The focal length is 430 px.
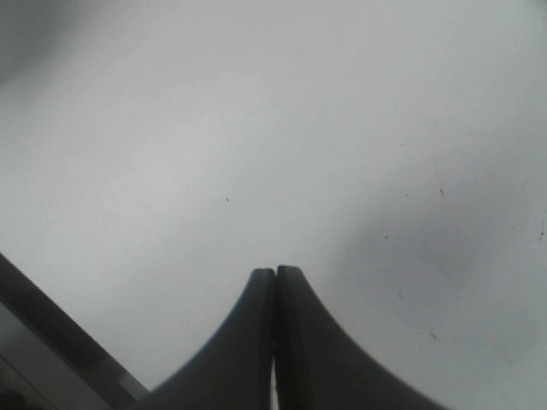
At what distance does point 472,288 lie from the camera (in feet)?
0.801

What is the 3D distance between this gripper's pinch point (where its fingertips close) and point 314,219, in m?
0.133

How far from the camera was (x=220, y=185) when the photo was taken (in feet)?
0.835

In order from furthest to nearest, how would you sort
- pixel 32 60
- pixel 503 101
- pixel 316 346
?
pixel 32 60 → pixel 503 101 → pixel 316 346

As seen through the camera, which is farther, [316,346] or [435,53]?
[435,53]

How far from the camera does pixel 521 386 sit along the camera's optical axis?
24.3 cm

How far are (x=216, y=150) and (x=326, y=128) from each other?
2.62 inches

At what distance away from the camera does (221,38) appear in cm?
25.5

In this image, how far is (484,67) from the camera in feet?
0.798

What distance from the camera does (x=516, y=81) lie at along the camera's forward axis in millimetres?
242

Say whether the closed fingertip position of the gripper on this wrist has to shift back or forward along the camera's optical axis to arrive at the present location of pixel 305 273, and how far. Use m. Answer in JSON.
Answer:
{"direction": "forward", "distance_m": 0.130}

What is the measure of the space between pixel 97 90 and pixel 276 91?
0.359 ft

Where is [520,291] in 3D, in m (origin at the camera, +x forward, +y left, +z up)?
(0.243, -0.139, -0.058)

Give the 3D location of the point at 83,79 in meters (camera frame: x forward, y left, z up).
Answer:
(0.262, 0.116, 0.067)

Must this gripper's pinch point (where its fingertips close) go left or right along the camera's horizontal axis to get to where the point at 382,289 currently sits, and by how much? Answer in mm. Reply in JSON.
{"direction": "right", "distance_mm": 63}

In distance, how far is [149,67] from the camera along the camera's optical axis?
259 millimetres

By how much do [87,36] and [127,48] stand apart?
0.026 meters

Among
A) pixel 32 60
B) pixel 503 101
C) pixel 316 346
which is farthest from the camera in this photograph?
pixel 32 60

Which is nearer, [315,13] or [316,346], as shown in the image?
[316,346]

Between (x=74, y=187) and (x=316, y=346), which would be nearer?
(x=316, y=346)

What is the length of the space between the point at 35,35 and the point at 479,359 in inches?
12.82

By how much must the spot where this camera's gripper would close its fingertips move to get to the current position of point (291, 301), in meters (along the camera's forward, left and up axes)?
(-0.025, -0.004, 0.006)

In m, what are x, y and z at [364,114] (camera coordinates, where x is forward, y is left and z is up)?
(0.248, -0.053, 0.043)

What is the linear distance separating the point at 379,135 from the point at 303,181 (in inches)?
2.01

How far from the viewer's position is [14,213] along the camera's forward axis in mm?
266

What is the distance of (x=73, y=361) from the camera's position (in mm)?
261

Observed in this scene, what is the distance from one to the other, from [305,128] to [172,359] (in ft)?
0.522
